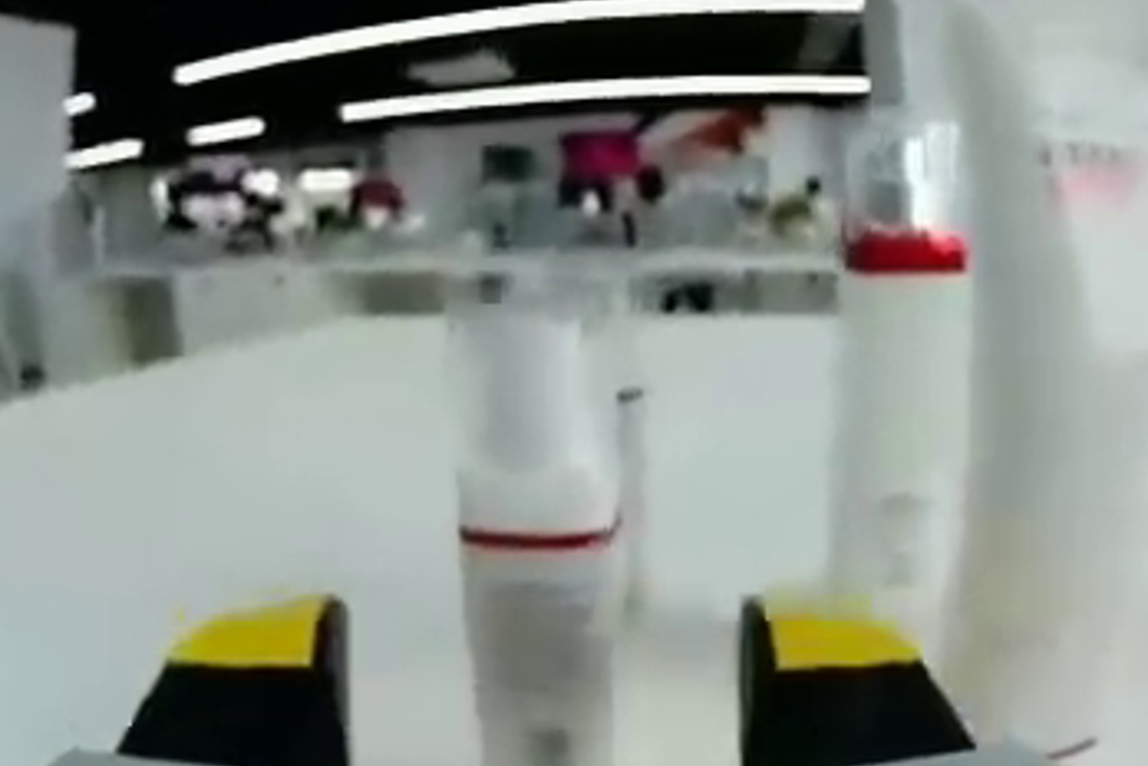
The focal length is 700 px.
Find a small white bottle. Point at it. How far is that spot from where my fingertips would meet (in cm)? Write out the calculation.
Where the fingertips would meet: pixel (606, 585), depth ≈ 12.8 cm
Small white bottle: pixel (536, 477), depth ≈ 11.6 cm
Forward = object depth − fingertip depth = 11.6 − 12.8 = -1.2 cm
Right of the fingertips ≈ -1.3 cm
Down from the fingertips ≈ -2.5 cm
Straight-line distance = √(forward² + right² + down²) = √((-1.2)² + (-1.3)² + (-2.5)²) = 3.1 cm
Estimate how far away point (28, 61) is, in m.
3.52
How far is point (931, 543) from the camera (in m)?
0.19
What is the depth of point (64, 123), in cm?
381.6
